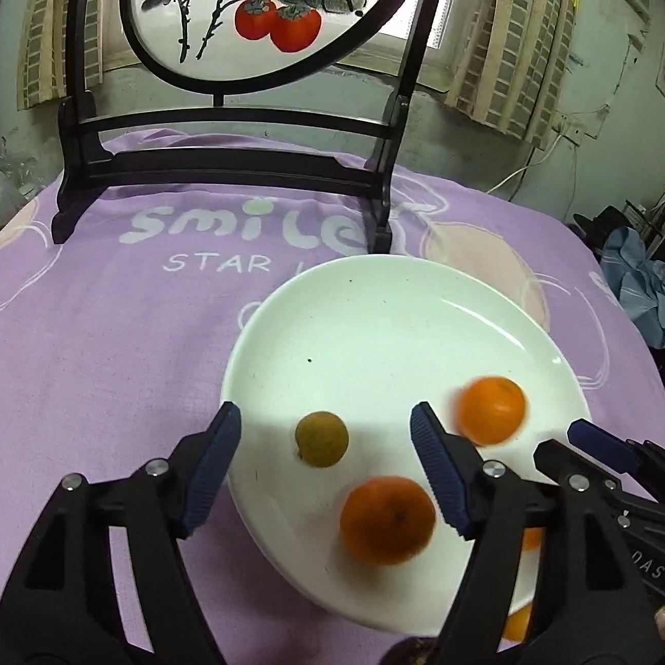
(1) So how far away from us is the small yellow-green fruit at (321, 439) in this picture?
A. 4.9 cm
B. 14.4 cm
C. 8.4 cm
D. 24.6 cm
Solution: B
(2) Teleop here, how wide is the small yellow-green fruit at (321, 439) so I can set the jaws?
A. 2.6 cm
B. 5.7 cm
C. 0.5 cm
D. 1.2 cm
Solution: A
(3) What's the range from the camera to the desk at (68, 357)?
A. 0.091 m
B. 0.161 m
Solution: B
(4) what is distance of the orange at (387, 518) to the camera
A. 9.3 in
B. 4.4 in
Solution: B
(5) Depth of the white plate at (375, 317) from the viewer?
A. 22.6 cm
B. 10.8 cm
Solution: A
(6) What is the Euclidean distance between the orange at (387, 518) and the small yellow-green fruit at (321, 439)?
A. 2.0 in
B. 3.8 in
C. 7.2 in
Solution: A
